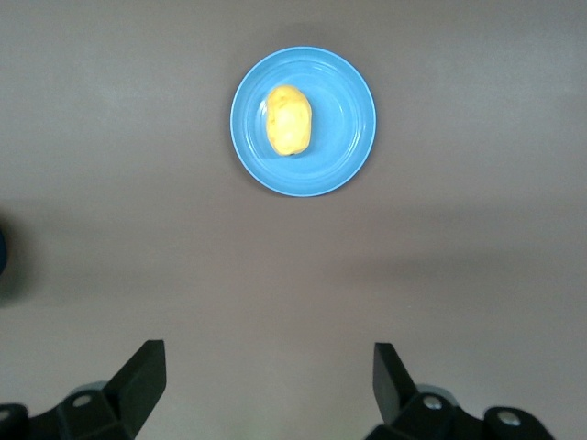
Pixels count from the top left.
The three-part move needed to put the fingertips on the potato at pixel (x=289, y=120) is 5 millimetres to the right, 155 millimetres up and 314 millimetres forward.
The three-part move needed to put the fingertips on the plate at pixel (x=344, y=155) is 84 millimetres to the right, 114 millimetres up and 362 millimetres forward.
